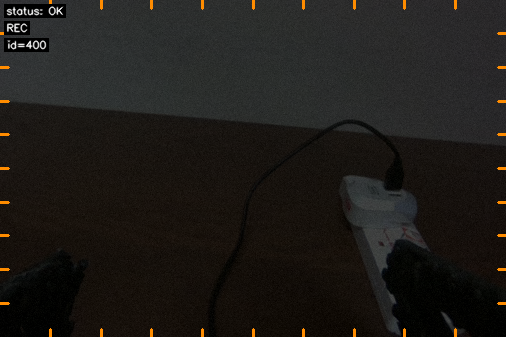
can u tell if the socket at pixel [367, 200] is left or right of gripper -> right
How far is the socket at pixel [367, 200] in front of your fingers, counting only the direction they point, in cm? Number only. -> 20.2
